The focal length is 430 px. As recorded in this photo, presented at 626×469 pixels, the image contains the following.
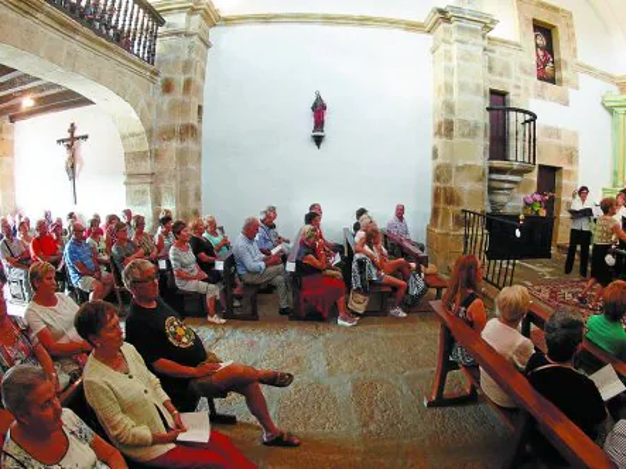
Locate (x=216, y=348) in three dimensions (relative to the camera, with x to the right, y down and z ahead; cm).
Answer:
(-90, 108, 411)

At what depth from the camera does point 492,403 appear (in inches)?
98.2

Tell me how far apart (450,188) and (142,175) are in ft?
16.4

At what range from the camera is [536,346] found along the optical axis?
2.87 metres

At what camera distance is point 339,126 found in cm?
737

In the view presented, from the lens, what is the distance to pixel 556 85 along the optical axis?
884cm

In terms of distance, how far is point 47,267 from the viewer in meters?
2.72

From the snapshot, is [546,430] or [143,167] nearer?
[546,430]

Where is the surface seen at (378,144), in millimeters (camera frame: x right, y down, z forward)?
(1149, -1572, 7468)

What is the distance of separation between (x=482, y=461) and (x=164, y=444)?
1744 mm

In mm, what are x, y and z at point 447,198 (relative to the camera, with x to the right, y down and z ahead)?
(2319, -620, 7281)

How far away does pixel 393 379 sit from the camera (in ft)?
11.2

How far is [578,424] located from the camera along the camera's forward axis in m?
1.98

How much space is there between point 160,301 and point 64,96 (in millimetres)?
6382

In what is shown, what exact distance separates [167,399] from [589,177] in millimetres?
10218

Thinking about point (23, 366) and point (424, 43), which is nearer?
point (23, 366)

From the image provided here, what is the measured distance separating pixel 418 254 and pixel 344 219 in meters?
2.54

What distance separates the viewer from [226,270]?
491 centimetres

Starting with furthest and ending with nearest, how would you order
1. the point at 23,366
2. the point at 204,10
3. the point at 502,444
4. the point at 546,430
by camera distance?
1. the point at 204,10
2. the point at 502,444
3. the point at 546,430
4. the point at 23,366

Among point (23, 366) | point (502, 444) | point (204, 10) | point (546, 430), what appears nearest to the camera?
point (23, 366)

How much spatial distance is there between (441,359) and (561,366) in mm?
1103

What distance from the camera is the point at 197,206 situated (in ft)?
23.3
